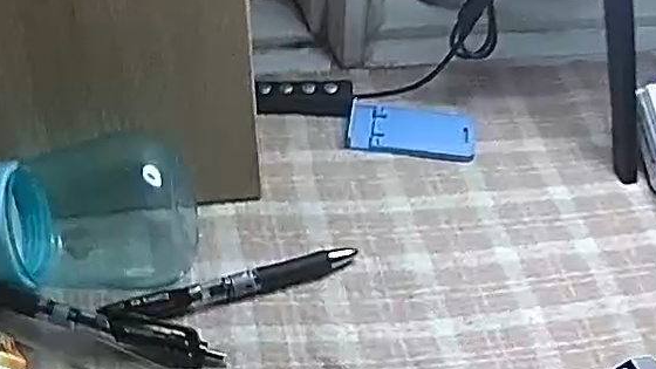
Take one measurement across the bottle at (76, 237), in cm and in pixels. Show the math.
Physical size ≈ 7.2 cm
Edge pixels: (76, 144), (76, 288)
Apparent size = 288 - 144 = 144 px
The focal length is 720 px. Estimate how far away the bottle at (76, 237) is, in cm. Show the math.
Distance = focal length * physical size / apparent size = 720 * 7.2 / 144 = 36.0 cm
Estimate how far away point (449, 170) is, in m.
0.432
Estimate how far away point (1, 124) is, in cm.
35.8
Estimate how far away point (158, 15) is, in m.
0.348
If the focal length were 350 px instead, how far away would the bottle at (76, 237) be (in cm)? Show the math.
Distance = focal length * physical size / apparent size = 350 * 7.2 / 144 = 17.5 cm
